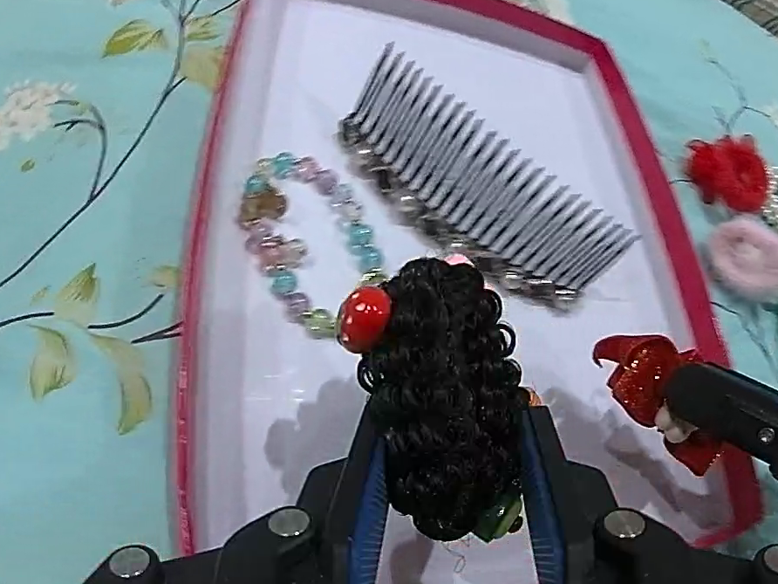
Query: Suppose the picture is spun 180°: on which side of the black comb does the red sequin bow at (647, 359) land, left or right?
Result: left
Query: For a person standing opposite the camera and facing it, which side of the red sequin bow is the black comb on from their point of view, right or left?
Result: right
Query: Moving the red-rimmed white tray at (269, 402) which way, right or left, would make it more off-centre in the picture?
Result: left
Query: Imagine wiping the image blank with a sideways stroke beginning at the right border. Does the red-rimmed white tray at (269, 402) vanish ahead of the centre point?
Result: no
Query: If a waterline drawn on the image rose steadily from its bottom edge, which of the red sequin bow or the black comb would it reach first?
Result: the red sequin bow
